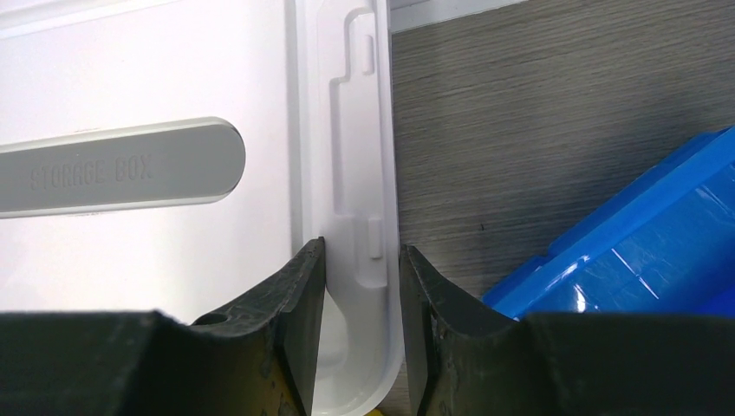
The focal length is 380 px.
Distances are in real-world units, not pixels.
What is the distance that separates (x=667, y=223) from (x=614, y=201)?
0.084m

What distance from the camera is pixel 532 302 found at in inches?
7.74

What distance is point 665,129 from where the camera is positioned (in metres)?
0.256

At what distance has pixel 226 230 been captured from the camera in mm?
163

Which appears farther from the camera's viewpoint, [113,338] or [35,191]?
[35,191]

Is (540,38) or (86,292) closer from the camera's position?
(86,292)

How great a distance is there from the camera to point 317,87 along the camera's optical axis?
151 mm

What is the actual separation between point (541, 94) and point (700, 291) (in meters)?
0.170

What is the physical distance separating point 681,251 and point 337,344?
0.806 feet

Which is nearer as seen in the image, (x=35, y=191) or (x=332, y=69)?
(x=332, y=69)

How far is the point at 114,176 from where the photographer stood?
0.577 feet

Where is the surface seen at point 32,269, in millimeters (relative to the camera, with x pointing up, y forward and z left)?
(-30, 186, 169)

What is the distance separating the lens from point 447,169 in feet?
0.960

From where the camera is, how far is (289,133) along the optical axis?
0.518ft

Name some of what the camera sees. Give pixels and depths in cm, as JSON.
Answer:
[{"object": "white lid", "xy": [173, 77], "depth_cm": 17.1}]

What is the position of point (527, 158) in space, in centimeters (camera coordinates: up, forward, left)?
(3.8, 27.8, -11.8)

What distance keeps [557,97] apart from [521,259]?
123mm

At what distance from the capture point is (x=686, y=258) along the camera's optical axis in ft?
0.812
